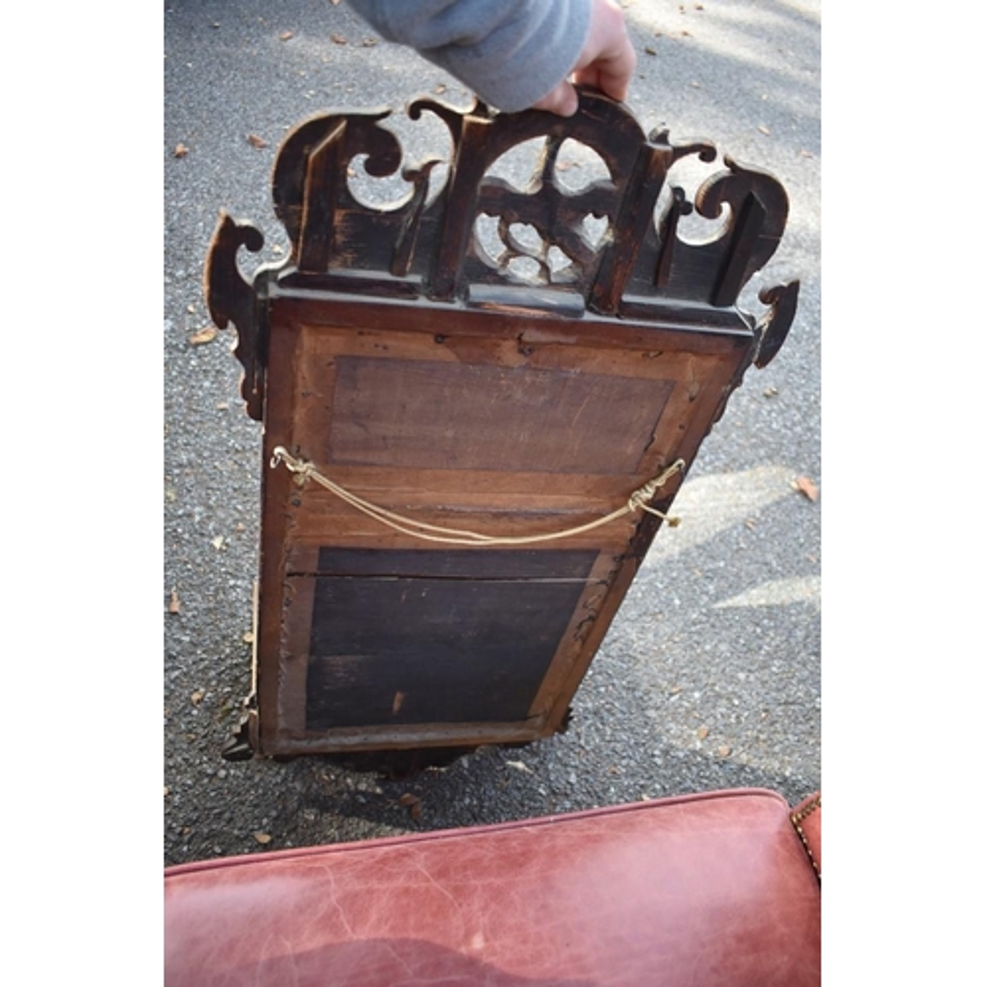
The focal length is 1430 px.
Q: Which of the spot at (561, 24) or the hanging cord is the shorter distance from the camera?
A: spot at (561, 24)
Q: Which of the wooden fretwork mirror or the spot at (200, 818) is the shorter distance from the camera?
A: wooden fretwork mirror
Q: Any idea how far the wooden fretwork mirror at (478, 417) is from the spot at (279, 283) (meters)?
A: 0.25
